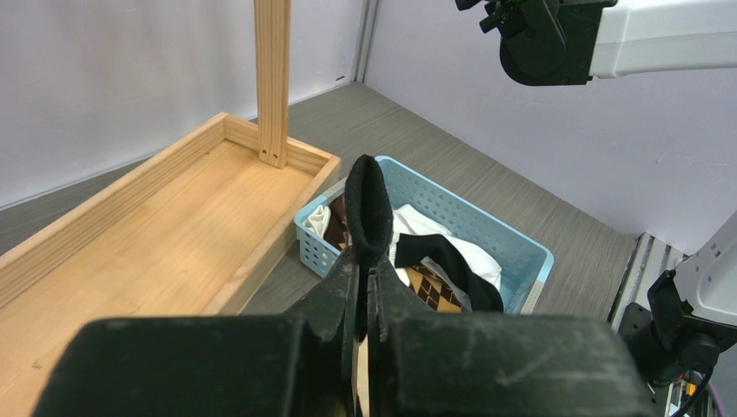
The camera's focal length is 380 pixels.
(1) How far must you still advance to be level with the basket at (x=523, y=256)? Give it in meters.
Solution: 0.209 m
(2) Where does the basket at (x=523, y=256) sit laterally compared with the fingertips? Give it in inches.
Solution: 8.8 in to the right
